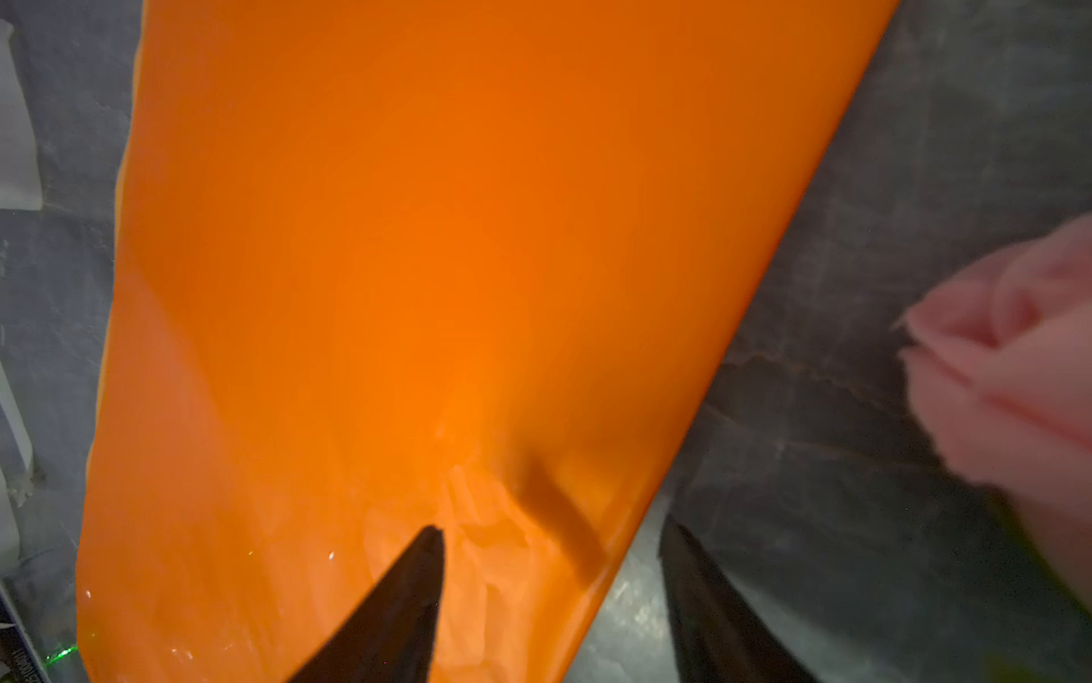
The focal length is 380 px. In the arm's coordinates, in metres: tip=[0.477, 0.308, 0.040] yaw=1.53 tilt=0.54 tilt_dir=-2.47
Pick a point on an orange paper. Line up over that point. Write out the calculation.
Orange paper: at (456, 209)
Spot straight below the gripper: (565, 517)
Gap right in the picture ≈ -0.032 m
Gap up in the picture ≈ 0.082 m
Picture right, in the arm's axes = (cos(yaw), sin(yaw)) = (cos(1.53), sin(1.53)) = (0.041, 0.999)
Picture up, in the arm's axes = (-sin(yaw), cos(yaw)) = (-0.999, 0.041)
Move = gap right * picture right + gap up * picture up = -0.032 * (0.041, 0.999) + 0.082 * (-0.999, 0.041) = (-0.083, -0.029) m
Target = tip + move = (0.477, 0.308) + (-0.083, -0.029) = (0.394, 0.279) m
Length of the move = sqrt((-0.083)^2 + (-0.029)^2) = 0.088 m
Already lined up (within 0.02 m)? 0.088 >= 0.02, so no
